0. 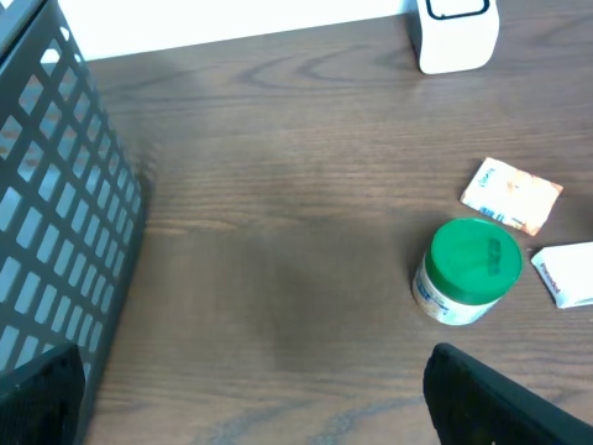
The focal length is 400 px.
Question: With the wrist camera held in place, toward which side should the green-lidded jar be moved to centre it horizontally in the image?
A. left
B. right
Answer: A.

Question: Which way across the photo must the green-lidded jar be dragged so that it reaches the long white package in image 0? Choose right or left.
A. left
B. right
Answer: B.

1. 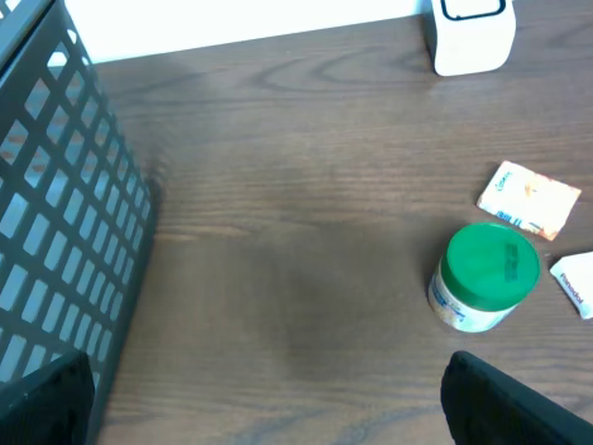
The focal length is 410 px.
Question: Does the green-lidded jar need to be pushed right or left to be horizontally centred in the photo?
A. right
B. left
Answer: B.

